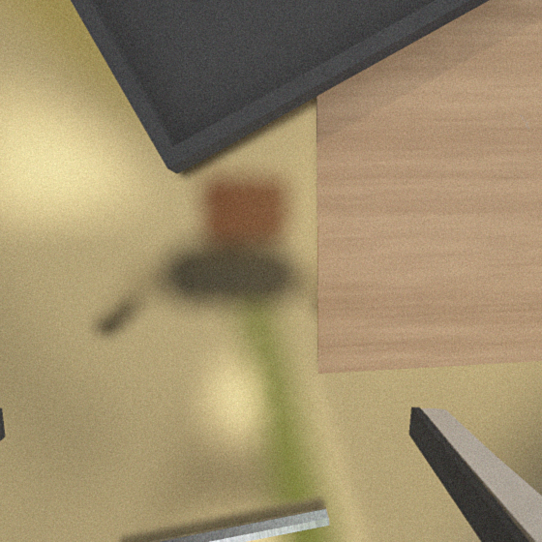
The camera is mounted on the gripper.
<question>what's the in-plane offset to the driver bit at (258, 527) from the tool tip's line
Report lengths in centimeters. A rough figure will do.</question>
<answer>1 centimetre to the right; 6 centimetres down.</answer>
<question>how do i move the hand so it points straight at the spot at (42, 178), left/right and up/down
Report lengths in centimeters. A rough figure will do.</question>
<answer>5 centimetres to the left; 6 centimetres up.</answer>
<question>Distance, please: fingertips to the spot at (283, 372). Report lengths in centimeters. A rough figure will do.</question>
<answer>4 centimetres.</answer>
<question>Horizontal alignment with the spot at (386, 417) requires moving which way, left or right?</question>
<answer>Right.</answer>
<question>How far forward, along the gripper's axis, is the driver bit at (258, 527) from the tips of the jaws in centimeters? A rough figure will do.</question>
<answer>3 centimetres.</answer>
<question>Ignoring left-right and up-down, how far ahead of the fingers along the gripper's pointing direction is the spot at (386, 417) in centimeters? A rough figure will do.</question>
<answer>4 centimetres.</answer>
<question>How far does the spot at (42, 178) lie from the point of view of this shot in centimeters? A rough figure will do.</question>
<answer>11 centimetres.</answer>
